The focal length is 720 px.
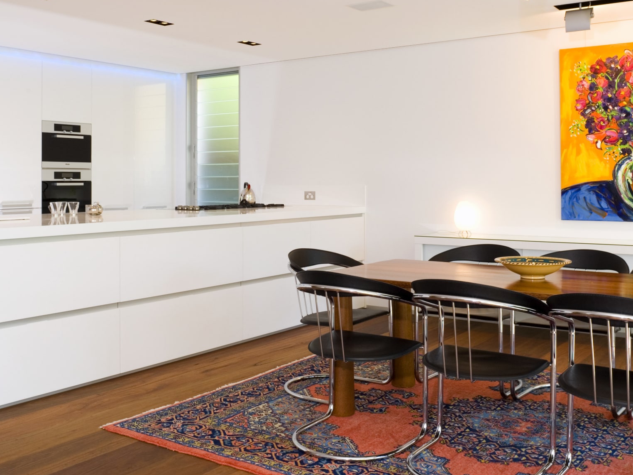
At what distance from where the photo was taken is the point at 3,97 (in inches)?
247

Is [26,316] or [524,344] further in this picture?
[524,344]

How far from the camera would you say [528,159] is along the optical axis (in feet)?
20.1

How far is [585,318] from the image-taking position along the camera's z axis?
3041 millimetres

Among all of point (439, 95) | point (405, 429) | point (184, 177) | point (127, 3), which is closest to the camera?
point (405, 429)

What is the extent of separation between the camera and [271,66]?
7537 millimetres

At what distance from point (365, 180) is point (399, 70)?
1.10m

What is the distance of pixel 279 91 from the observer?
7512mm

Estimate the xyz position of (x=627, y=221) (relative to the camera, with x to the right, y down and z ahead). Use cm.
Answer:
(243, -13, 577)

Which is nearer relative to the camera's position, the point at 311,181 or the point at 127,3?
the point at 127,3

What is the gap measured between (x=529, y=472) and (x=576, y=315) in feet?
2.29

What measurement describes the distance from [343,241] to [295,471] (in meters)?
3.79

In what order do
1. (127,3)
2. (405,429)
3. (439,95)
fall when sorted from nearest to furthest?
(405,429) → (127,3) → (439,95)

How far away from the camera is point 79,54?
6658 millimetres

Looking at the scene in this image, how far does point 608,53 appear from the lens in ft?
18.8

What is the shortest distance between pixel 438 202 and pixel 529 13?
6.16 ft

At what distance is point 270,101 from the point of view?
7.60 m

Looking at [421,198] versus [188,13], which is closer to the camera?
[188,13]

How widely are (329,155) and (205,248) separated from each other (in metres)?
2.59

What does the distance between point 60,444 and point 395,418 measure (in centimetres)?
165

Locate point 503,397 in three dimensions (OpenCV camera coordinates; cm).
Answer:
(104, 90, 412)

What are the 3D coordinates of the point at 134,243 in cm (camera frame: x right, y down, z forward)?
(-115, 4, 446)

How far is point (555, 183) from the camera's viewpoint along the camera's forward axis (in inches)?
237
